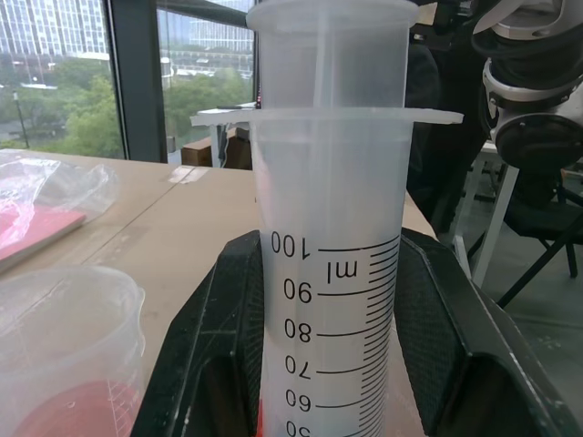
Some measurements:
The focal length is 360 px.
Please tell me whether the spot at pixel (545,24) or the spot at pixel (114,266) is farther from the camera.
Looks like the spot at pixel (114,266).
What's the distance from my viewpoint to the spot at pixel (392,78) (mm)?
Roughly 77 millimeters from the viewpoint.
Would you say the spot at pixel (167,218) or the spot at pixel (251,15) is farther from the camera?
The spot at pixel (167,218) is further away.
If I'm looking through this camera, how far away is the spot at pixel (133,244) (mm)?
Maybe 382 millimeters.
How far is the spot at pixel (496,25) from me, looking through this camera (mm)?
Estimated at 233 millimeters.
